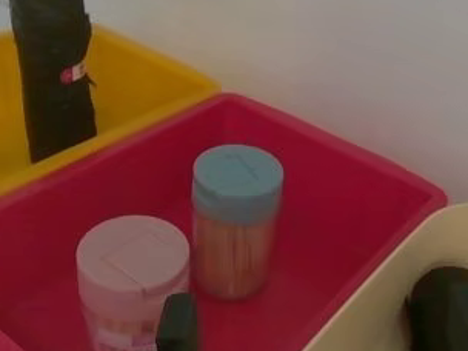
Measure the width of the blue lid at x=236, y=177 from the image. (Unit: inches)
Around 1.8 inches across.
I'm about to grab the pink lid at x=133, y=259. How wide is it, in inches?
About 1.9 inches across.
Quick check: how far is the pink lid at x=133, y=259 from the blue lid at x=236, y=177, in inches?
Straight line: 3.2 inches.
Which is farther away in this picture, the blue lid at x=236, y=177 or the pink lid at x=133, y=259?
My answer is the blue lid.
